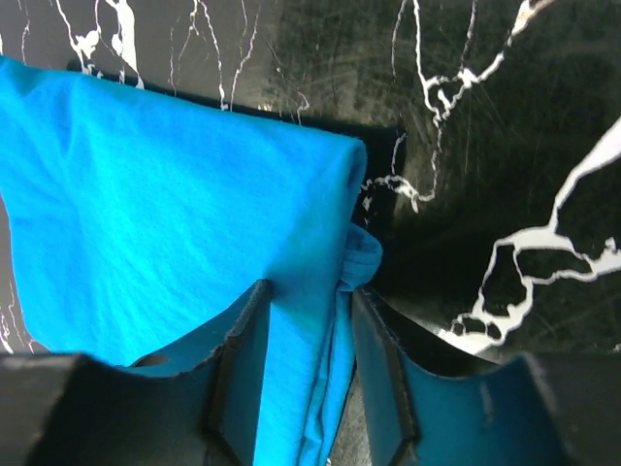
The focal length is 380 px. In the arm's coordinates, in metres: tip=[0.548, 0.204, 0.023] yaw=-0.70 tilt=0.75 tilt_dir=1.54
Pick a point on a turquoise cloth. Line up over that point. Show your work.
Turquoise cloth: at (151, 203)
Spot straight below the gripper: (309, 286)
Gap right in the picture ≈ -0.070 m
Gap up in the picture ≈ 0.029 m
Picture right, in the arm's axes = (cos(yaw), sin(yaw)) = (cos(-0.70), sin(-0.70)) = (0.765, -0.644)
Picture up, in the arm's axes = (-sin(yaw), cos(yaw)) = (0.644, 0.765)
Move = gap right * picture right + gap up * picture up = -0.070 * (0.765, -0.644) + 0.029 * (0.644, 0.765) = (-0.035, 0.067) m
Target = tip + move = (0.548, 0.204) + (-0.035, 0.067) = (0.513, 0.271) m
Length of the move = sqrt((-0.035)^2 + 0.067^2) = 0.076 m
Lined up already (within 0.02 m)? 0.076 >= 0.02, so no
